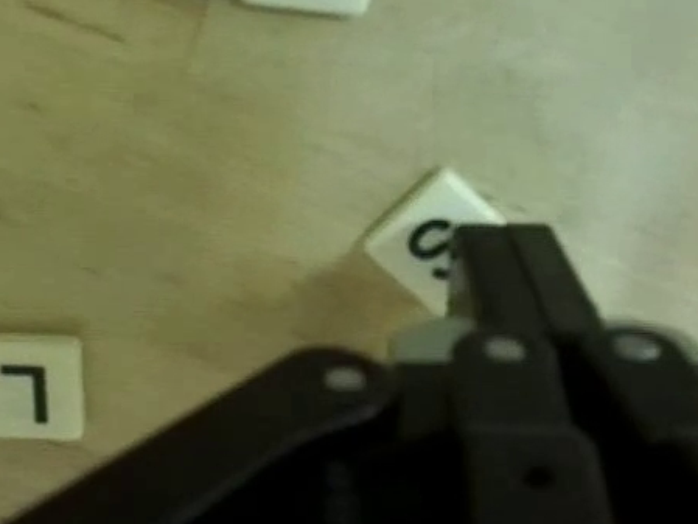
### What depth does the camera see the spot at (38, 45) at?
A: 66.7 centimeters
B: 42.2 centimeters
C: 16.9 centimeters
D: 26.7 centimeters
C

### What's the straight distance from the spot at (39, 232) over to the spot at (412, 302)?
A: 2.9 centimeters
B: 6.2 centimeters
B

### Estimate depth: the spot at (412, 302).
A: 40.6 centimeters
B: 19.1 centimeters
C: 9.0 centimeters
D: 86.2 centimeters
B

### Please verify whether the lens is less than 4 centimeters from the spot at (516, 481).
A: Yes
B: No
B

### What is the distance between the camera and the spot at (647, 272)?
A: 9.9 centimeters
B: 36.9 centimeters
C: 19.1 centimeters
C

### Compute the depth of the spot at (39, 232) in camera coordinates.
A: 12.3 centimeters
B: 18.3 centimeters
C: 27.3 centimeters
B

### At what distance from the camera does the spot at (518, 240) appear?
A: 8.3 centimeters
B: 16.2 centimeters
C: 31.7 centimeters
B

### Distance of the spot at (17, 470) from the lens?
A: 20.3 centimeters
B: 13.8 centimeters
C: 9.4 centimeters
A

